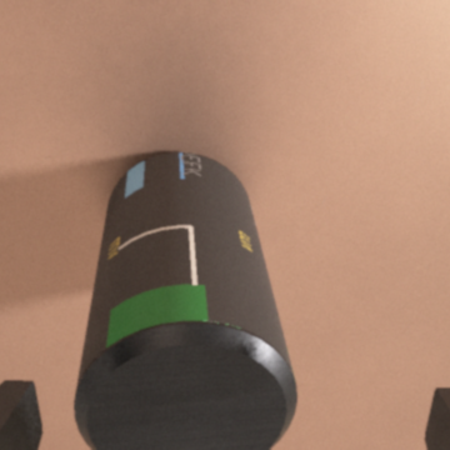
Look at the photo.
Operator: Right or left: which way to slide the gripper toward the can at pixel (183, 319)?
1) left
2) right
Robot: 1)
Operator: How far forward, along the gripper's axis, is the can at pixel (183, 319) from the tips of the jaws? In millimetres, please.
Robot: 24 mm
